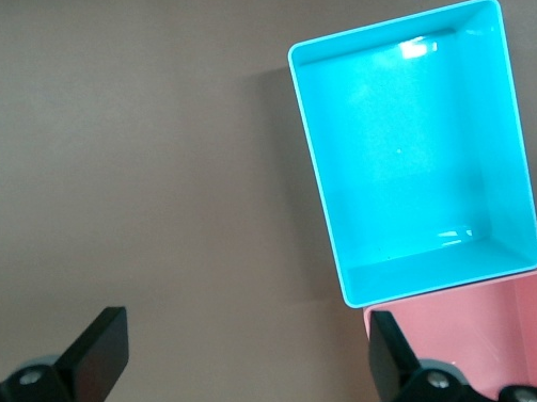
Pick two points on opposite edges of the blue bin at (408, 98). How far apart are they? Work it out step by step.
Physical span ~ 25.4 cm
Edges: (316, 175), (519, 131)
Apparent span = sqrt((519 - 316)**2 + (175 - 131)**2) = 208 px
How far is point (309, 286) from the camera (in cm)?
59.8
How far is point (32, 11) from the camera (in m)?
0.568
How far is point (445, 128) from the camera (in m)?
0.569
